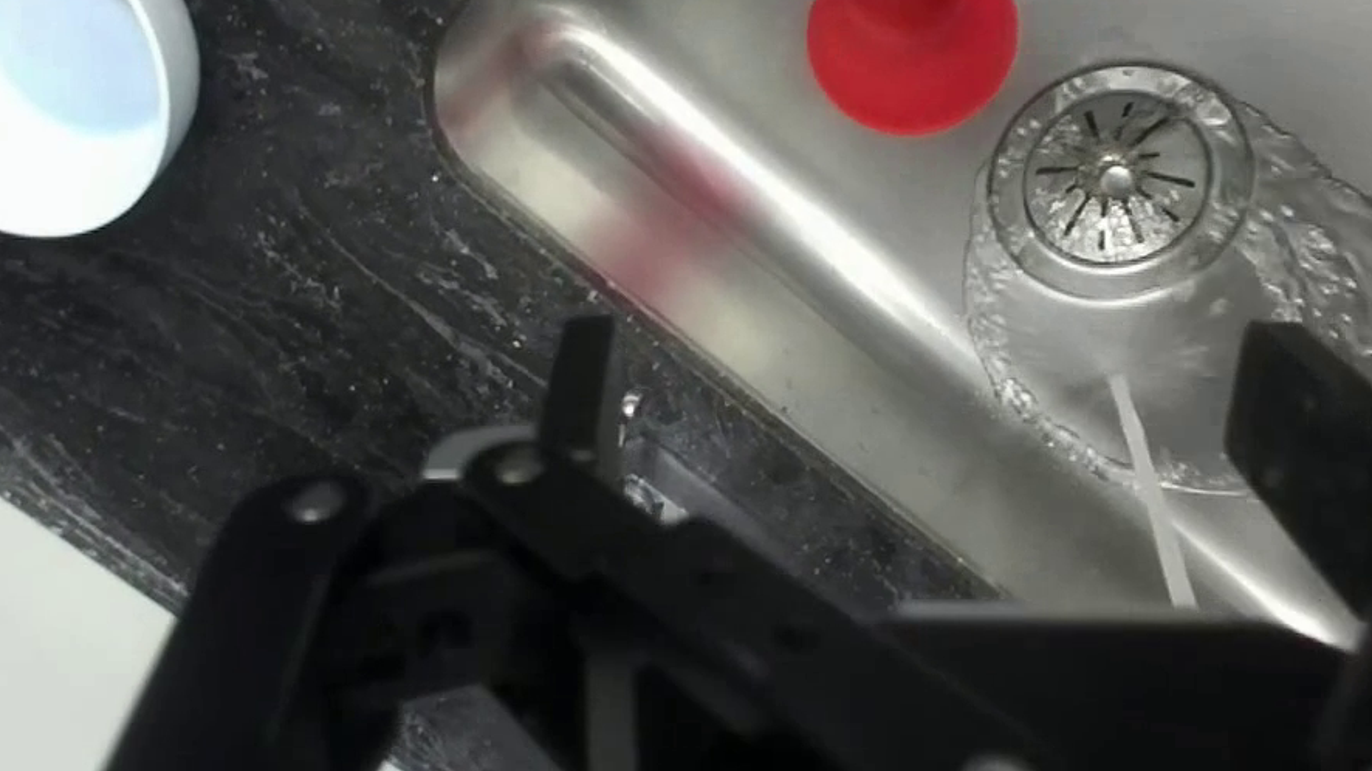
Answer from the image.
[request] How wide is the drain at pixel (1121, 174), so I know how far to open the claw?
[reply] 11.6 centimeters
